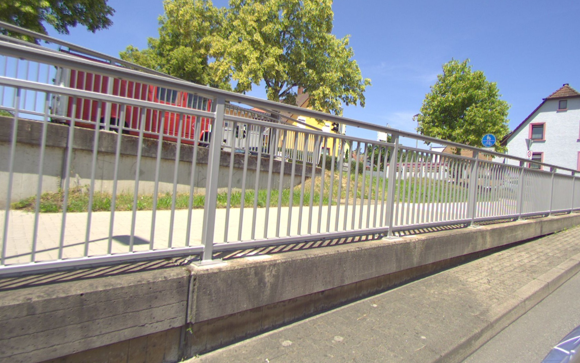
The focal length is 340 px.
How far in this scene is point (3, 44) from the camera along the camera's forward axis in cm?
180

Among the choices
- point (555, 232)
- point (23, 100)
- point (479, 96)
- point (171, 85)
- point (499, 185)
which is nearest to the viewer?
point (23, 100)

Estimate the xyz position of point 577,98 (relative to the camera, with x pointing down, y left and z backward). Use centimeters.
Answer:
(-734, -2660, -3188)

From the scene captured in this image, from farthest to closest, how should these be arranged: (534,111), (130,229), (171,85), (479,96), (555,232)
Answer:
(534,111) → (479,96) → (555,232) → (130,229) → (171,85)

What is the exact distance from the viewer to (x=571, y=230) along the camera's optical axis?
8948 millimetres

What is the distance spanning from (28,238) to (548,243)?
875 cm

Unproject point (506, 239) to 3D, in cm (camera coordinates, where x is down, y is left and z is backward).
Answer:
(101, -391, -625)

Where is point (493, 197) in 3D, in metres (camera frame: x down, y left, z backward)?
(0.28, -3.77, -6.37)

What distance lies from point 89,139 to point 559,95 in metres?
40.1

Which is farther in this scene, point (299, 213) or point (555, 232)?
point (555, 232)

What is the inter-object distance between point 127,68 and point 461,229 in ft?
15.9

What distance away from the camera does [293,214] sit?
6301 mm

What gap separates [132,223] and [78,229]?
699 mm

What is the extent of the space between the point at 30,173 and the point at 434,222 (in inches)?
254

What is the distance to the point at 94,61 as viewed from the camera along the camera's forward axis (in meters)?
2.06

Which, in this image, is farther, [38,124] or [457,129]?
[457,129]

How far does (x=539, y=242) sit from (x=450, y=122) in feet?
54.8

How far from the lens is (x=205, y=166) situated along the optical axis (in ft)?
25.2

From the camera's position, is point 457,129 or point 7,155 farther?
point 457,129

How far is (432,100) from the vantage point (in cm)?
2286

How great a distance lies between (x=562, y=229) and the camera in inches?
352

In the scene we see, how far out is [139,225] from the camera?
4.35 m

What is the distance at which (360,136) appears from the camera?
12.3 ft
